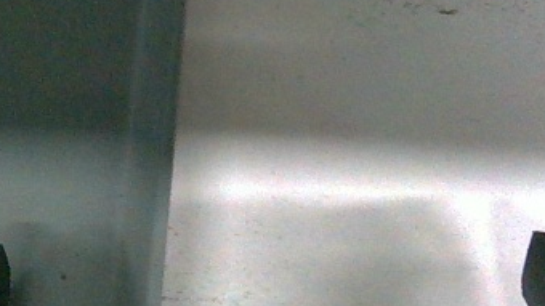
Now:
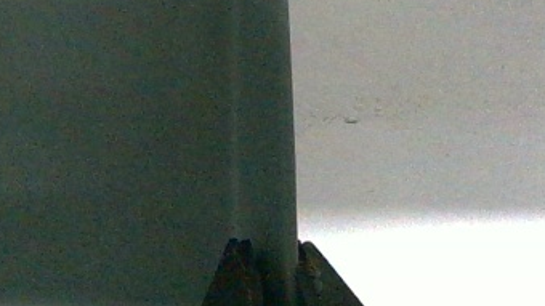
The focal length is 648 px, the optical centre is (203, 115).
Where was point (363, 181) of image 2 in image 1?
[468, 102]
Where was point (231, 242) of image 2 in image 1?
on the gripper
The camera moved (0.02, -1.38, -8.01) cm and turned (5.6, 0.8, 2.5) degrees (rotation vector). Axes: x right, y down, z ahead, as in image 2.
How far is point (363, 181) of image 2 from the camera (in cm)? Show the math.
Match in image 1: (468, 102)
Lens distortion: small
Corrected for the turn = (468, 102) rotated by (-5.6, -0.8, -2.5) degrees = (459, 154)
Disparity in x = 459 - 363 = 96 px
Pixels from centre = 459 - 203 = 256 px
Depth = (focal length * move right - pixels from centre * move ahead) / disparity = (648 * 0.02 - 256 * (-8.01)) / 96 = (12.96 - (-2050.56)) / 96 = 2063.52 / 96 = 21.5 cm
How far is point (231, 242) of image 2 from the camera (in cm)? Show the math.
Match in image 1: it moves with the camera, so can't triangulate
Estimated depth ~ 9.6 cm
